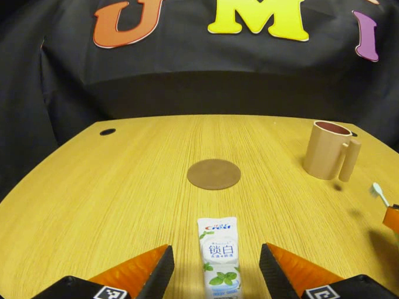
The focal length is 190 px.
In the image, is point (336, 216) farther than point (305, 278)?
Yes

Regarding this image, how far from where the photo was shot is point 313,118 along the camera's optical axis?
60.2 centimetres

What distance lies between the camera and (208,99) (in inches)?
23.67

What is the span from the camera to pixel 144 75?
1.821 ft

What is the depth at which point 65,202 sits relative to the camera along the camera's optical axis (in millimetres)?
247

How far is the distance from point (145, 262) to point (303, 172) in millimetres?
304

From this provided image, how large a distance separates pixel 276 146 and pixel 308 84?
34.6 cm

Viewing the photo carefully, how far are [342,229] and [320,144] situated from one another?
15.7 centimetres

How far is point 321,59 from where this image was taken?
0.485 metres

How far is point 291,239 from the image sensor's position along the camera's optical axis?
0.573 ft

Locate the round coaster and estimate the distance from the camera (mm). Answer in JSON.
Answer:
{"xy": [213, 174], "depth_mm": 307}

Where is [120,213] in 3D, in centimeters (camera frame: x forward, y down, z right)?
(23.0, 9.5, -11.2)

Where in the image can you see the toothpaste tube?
(220, 271)

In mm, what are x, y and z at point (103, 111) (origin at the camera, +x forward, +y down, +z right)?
(626, -170, -360)

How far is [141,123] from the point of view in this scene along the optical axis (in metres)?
0.595

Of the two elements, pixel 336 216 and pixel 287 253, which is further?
pixel 336 216

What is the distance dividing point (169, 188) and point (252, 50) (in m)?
0.530

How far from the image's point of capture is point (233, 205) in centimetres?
23.8

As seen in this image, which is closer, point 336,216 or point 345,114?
point 336,216
